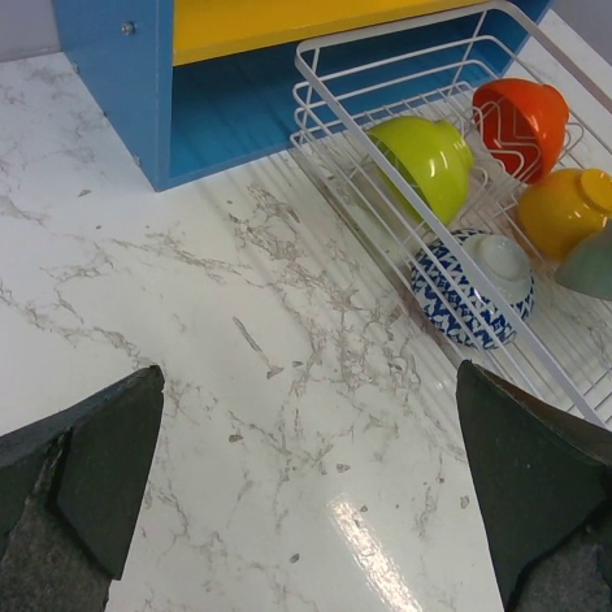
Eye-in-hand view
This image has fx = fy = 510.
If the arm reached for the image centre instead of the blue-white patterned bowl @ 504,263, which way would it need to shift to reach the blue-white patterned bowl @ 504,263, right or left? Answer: right
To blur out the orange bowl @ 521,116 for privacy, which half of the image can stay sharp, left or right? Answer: left
